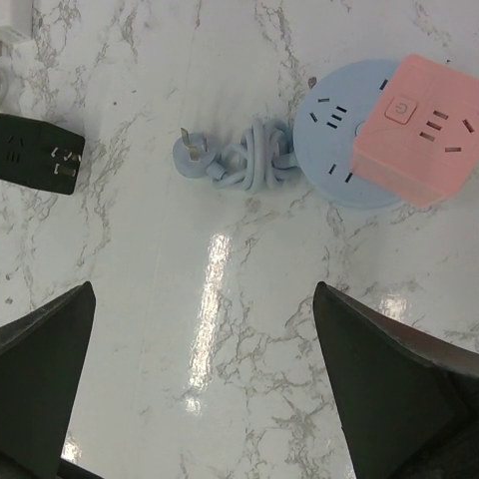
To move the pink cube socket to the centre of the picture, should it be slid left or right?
left
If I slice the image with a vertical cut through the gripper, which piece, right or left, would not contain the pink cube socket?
left
